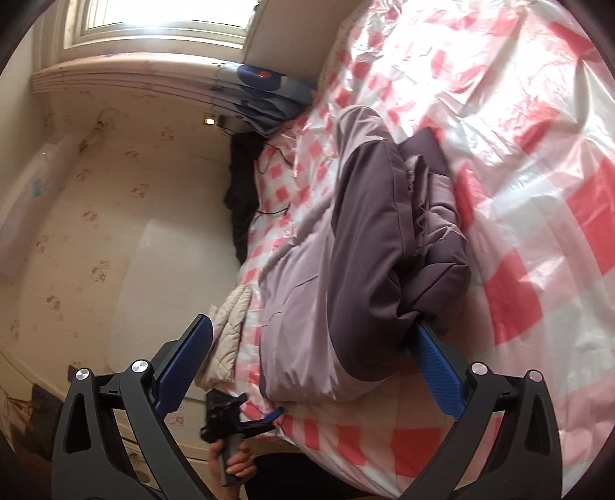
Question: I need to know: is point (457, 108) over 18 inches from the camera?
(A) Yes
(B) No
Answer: B

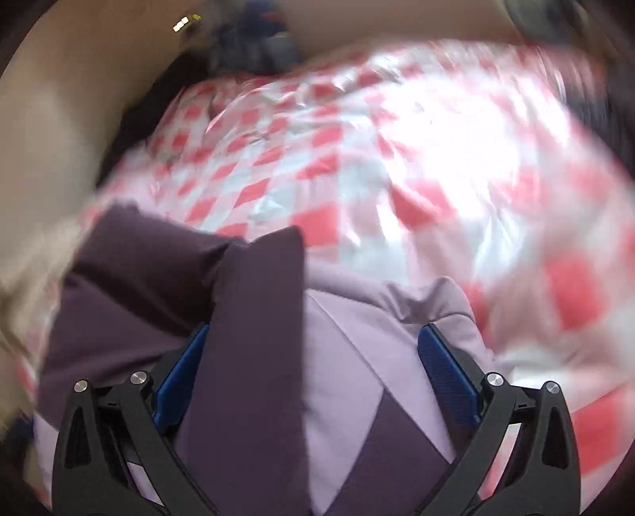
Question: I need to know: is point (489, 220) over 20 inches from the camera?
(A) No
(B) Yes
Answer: A

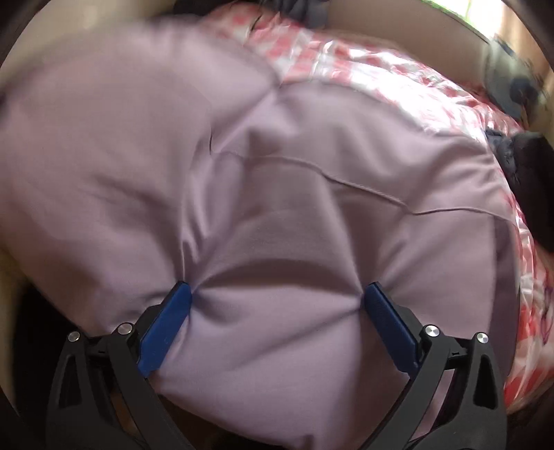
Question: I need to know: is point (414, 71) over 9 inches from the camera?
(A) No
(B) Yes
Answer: B

